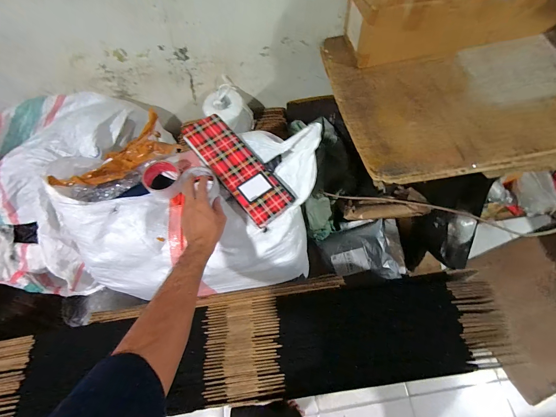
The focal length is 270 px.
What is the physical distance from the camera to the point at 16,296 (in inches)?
41.48

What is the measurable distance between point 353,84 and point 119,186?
2.336 ft

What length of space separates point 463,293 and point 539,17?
82.1cm

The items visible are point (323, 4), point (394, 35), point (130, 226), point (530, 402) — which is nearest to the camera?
point (130, 226)

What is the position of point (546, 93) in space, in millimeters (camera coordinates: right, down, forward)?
(739, -318, 740)

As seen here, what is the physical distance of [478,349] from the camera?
71.1cm

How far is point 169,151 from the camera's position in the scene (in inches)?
27.40

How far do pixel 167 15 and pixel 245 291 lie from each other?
87.4cm

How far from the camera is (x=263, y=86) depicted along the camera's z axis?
1.073 m

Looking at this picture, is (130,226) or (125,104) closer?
(130,226)

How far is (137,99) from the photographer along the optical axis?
105.6 centimetres

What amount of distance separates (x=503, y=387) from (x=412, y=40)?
1444 millimetres

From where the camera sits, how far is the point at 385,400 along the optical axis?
1.157 meters

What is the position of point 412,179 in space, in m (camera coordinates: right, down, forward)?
(0.334, -0.071, 0.667)

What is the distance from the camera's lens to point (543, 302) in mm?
1328

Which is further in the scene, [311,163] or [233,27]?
[233,27]

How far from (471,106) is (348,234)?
65.6 cm

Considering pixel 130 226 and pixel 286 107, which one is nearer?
pixel 130 226

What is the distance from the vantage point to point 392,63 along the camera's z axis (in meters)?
0.847

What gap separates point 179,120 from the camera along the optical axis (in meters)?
1.156

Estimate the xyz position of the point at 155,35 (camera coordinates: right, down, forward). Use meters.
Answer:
(-0.394, -0.555, 0.862)

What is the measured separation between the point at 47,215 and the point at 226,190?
517 millimetres

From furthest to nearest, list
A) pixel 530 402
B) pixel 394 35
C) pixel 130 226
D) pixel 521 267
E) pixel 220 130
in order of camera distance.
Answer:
pixel 521 267
pixel 530 402
pixel 394 35
pixel 220 130
pixel 130 226
